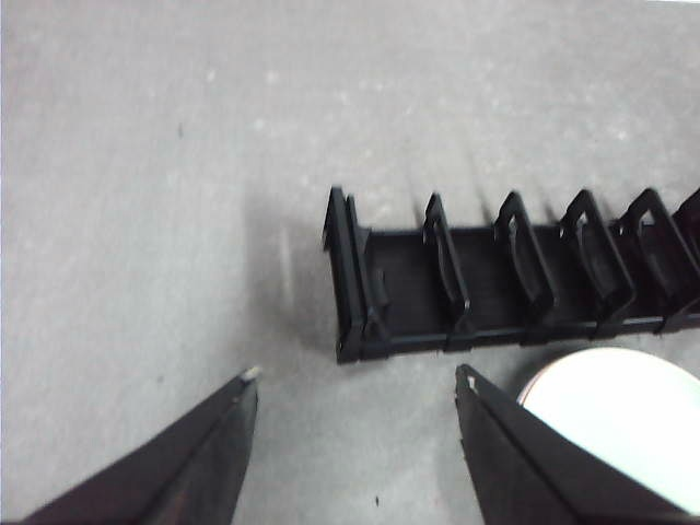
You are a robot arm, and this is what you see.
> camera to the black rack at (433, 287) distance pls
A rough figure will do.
443 mm.
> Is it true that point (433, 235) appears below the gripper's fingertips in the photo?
No.
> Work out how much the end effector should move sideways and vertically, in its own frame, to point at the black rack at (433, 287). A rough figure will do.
66 mm to the right, 104 mm down.
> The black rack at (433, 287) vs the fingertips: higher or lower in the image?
Higher.
